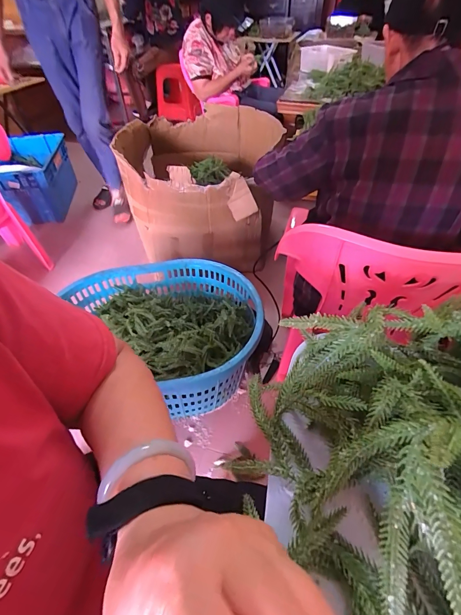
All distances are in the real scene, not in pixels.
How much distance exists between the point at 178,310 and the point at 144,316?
15.7 centimetres

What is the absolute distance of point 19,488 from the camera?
21.0cm

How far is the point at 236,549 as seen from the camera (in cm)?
13.0

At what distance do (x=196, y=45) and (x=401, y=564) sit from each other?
6.278 feet

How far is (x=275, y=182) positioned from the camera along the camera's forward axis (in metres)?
0.815

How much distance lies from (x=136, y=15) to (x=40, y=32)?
1.273 meters

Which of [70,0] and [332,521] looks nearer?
[332,521]

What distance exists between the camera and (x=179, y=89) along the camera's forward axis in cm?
225.4

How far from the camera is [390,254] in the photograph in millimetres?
514

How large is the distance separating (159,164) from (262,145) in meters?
0.553

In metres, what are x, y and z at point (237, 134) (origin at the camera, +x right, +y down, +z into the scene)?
(0.033, -0.842, 1.556)

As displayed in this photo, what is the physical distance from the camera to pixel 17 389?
22.1 cm

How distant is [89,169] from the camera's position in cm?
213.6

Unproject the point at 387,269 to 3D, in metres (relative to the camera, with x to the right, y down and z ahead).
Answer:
(0.276, -0.067, 0.560)

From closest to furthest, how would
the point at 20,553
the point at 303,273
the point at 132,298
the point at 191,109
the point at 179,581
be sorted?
1. the point at 179,581
2. the point at 20,553
3. the point at 303,273
4. the point at 132,298
5. the point at 191,109

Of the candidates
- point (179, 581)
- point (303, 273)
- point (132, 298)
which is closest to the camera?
point (179, 581)

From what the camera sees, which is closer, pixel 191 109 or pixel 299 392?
pixel 299 392

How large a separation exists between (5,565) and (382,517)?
9.74 inches

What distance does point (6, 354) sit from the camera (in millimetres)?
215

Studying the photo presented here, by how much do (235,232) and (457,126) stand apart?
0.793 meters

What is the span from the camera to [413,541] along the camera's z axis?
0.690 ft

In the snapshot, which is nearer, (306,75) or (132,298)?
(132,298)

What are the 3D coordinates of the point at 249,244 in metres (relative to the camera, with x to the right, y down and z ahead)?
(0.077, -0.258, 1.306)
